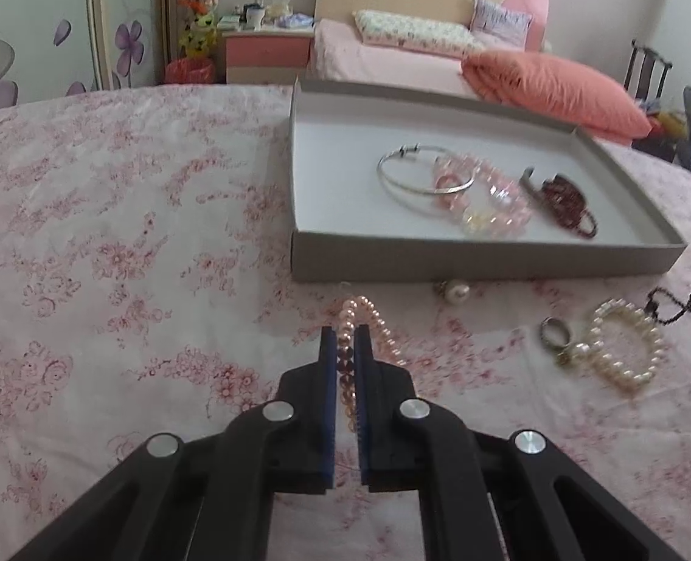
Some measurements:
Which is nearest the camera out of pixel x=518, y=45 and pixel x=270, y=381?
pixel x=270, y=381
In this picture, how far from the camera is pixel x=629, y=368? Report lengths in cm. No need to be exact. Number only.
18
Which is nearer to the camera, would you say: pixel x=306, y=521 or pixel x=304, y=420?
pixel x=304, y=420
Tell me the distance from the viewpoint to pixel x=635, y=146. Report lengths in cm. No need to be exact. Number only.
172
